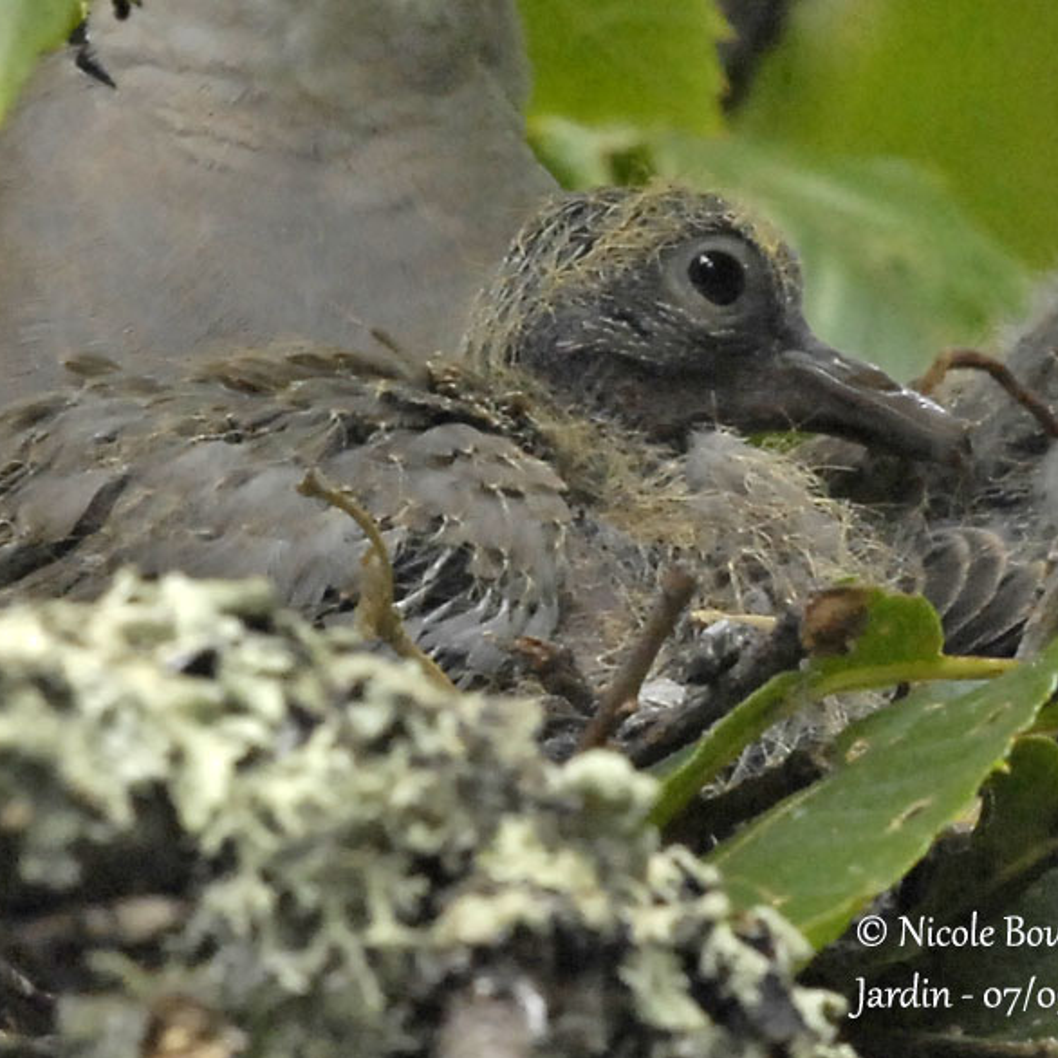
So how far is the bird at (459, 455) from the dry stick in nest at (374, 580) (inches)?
3.3 inches
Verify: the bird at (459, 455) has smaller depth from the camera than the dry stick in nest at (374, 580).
no
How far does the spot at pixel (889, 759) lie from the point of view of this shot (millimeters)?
301 millimeters
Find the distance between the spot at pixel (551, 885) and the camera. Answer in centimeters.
25.1 centimeters
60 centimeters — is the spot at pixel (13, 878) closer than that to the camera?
yes
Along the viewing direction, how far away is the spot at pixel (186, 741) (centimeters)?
24.6 centimeters
